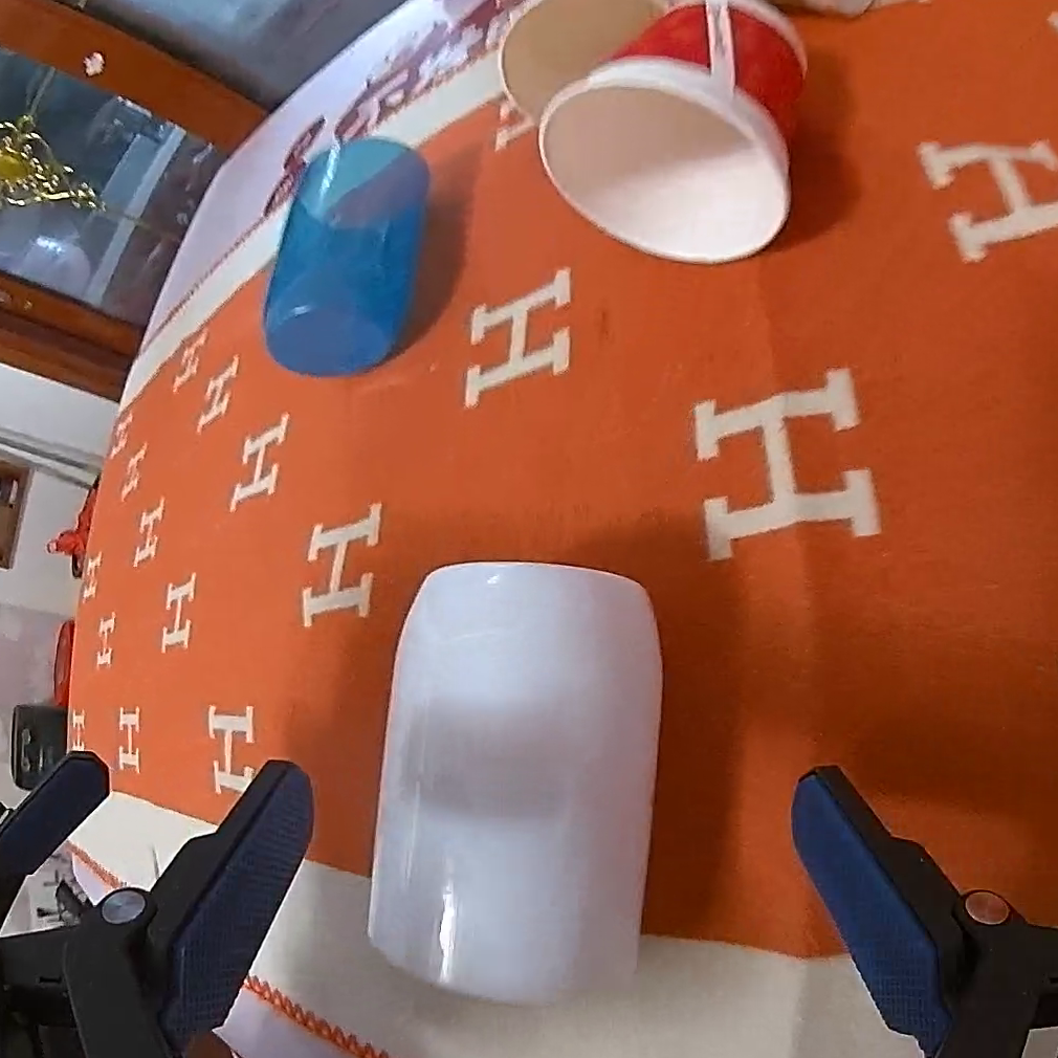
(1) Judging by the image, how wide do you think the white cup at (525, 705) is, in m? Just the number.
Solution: 0.061
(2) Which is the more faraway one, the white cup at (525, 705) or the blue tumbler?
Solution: blue tumbler
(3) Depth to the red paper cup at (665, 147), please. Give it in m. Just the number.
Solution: 0.145
